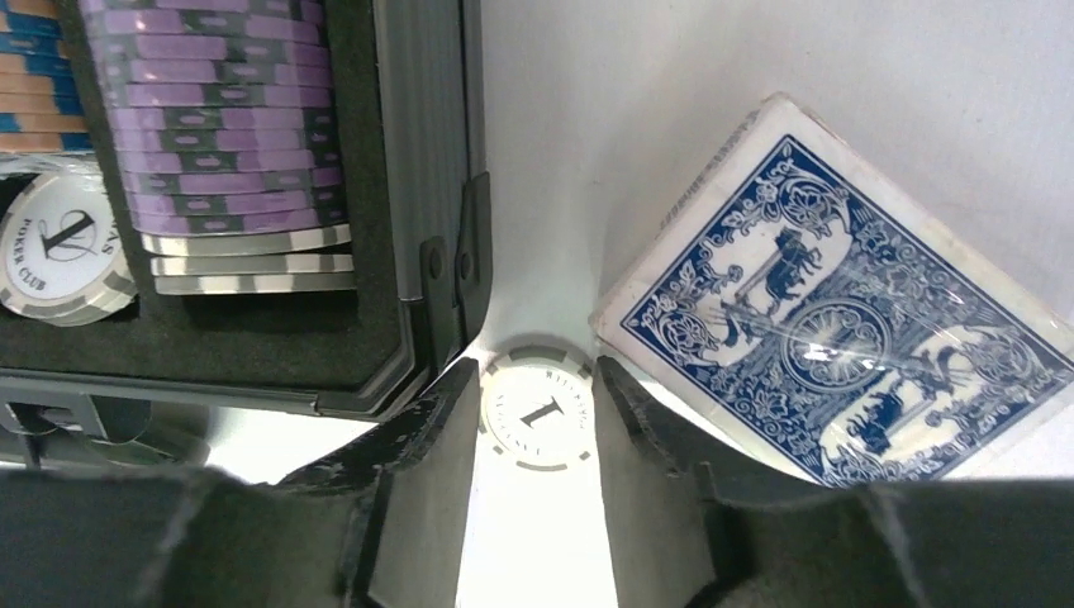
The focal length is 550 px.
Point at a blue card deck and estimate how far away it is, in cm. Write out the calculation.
Position in the image: (807, 307)
Opposite edges: (679, 205), (988, 459)
Apparent span = sqrt((988 - 679)^2 + (459 - 205)^2) = 400 px
Real span: about 9.0 cm
Depth = focal length * real span / apparent span = 550 * 9.0 / 400 = 12.4 cm
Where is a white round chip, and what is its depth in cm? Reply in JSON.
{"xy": [535, 380], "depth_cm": 15.9}
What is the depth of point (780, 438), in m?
0.130
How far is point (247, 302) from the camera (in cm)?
10.8
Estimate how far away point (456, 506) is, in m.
0.108
